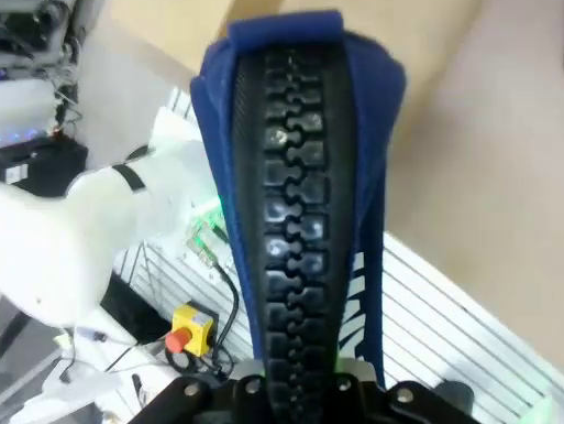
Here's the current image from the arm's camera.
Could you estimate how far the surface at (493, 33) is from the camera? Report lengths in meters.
0.307 m

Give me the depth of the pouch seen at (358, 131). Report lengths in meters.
0.077 m

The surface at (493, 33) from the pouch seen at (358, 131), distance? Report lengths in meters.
0.330 m

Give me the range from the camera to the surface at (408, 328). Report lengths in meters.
0.575 m

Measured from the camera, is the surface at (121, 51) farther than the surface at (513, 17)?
yes

